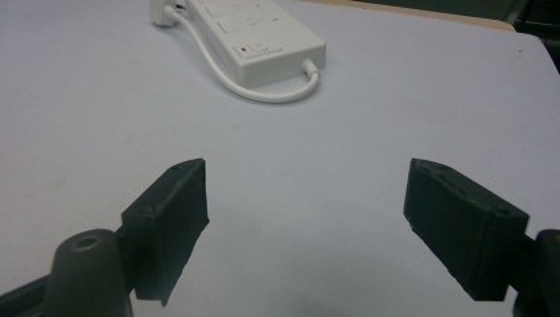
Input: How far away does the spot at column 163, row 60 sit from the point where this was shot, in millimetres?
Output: Roughly 294 mm.
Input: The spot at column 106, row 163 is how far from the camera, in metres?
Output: Roughly 0.20 m.
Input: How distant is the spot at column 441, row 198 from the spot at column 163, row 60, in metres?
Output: Roughly 0.29 m.
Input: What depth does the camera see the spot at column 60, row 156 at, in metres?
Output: Roughly 0.20 m.
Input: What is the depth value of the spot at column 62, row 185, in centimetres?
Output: Roughly 18 cm.
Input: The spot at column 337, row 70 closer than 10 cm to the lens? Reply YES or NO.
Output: NO.
